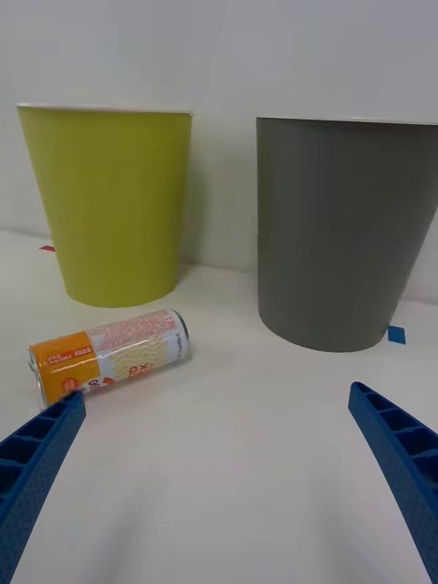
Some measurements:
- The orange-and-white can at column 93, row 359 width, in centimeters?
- approximately 5.0 centimeters
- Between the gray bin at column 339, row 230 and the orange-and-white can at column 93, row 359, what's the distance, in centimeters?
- approximately 24.0 centimeters
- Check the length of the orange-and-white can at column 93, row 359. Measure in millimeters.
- approximately 130 millimeters
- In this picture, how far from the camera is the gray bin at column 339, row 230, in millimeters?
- approximately 320 millimeters
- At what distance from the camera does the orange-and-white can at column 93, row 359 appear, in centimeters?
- approximately 29.3 centimeters
